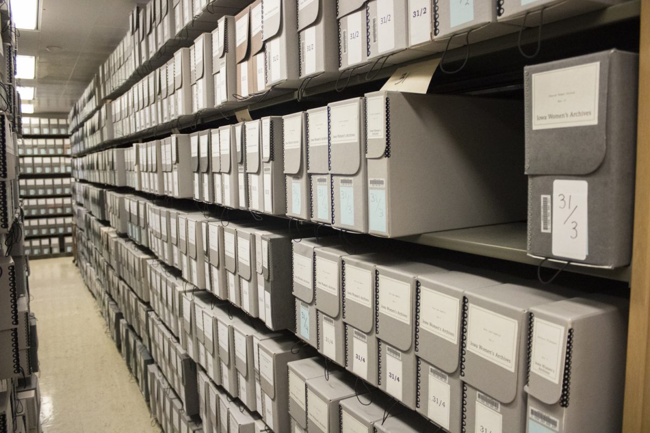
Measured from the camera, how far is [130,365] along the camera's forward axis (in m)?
3.76

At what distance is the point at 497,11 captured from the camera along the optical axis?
0.76 m

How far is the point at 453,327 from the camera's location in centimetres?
90

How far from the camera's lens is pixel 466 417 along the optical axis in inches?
35.1

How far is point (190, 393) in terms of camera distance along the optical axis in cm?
246

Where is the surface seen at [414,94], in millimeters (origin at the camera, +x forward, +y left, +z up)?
(1020, -186, 254)

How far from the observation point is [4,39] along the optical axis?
216cm

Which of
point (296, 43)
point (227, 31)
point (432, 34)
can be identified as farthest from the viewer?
point (227, 31)

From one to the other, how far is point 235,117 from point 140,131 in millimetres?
1411

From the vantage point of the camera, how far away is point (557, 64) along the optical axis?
69cm

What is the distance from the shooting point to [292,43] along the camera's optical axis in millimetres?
1326

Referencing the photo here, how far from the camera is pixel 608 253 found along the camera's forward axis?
0.65 meters

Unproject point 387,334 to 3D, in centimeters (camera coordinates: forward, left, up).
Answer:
(107, -14, -26)

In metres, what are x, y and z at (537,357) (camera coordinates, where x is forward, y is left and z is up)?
(0.74, -0.32, -0.21)

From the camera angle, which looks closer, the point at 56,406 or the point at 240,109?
the point at 240,109

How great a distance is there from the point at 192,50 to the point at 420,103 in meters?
1.46

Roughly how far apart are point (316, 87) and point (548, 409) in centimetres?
101

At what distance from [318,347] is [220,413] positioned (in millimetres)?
922

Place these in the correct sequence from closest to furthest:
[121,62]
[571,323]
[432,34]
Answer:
[571,323] < [432,34] < [121,62]

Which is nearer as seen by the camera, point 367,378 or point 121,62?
point 367,378

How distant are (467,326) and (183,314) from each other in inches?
75.1

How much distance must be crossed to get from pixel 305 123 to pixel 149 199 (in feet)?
8.13

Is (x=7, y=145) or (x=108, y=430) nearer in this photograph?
(x=7, y=145)
